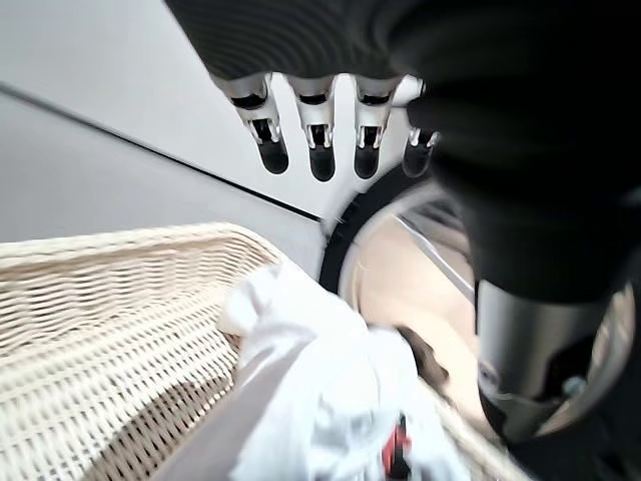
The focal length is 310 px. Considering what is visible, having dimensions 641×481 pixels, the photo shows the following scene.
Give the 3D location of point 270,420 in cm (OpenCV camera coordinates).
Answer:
(-2.7, 7.7, 14.9)

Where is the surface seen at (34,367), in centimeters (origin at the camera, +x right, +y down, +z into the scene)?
(-20.2, 7.5, 21.6)

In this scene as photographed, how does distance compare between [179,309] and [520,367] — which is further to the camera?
[179,309]

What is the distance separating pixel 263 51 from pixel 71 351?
26.3cm

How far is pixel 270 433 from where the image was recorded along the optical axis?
145 mm

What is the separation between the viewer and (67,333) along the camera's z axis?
240 mm

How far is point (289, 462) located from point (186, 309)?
0.20 metres

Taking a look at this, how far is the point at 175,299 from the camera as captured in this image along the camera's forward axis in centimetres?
30.5

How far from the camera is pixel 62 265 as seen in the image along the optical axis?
0.22 meters

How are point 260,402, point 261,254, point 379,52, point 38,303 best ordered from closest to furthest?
point 379,52 → point 260,402 → point 38,303 → point 261,254

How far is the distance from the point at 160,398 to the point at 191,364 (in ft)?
0.12

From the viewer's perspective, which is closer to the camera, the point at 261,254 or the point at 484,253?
the point at 484,253

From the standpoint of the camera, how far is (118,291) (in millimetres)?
260

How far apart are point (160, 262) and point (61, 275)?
0.07 meters

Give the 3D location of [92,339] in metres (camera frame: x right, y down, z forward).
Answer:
(-0.183, 0.063, 0.245)

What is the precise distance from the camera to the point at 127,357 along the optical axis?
0.817ft

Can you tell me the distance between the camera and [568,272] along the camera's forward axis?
6.5cm

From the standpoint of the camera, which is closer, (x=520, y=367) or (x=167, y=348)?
(x=520, y=367)

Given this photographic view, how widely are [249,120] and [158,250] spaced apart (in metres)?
0.18

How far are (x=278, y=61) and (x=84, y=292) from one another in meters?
0.25

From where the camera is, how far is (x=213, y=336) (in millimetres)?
299

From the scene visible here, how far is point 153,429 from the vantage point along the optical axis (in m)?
0.23

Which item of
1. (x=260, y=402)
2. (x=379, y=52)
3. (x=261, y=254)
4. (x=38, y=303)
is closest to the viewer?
(x=379, y=52)
